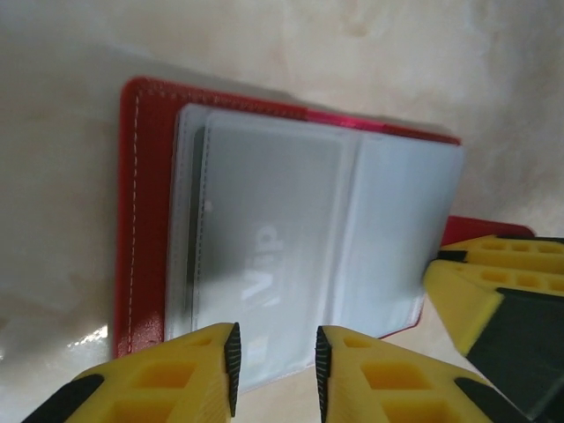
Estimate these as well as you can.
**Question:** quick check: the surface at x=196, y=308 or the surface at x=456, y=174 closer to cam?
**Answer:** surface at x=196, y=308

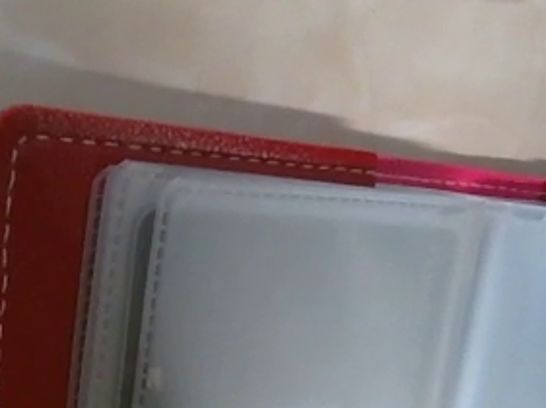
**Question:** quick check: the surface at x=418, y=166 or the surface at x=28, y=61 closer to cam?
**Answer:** surface at x=28, y=61

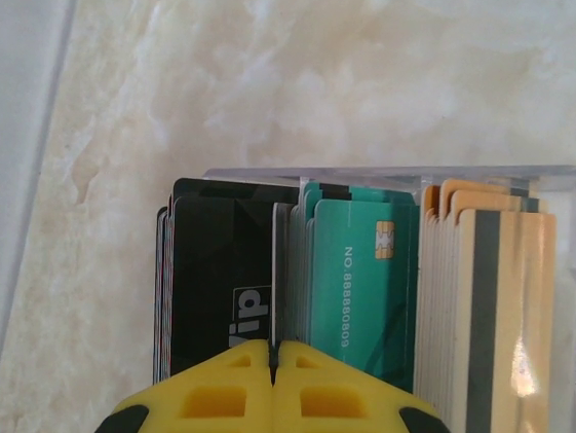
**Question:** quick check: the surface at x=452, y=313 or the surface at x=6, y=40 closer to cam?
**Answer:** surface at x=452, y=313

